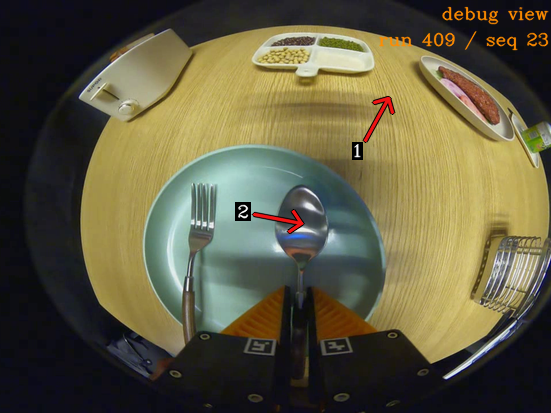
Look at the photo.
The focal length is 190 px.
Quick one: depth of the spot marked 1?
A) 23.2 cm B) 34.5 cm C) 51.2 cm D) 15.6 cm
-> D
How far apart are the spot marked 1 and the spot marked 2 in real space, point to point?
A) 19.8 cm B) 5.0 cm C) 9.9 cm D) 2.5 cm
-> A
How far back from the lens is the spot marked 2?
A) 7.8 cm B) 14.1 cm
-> B
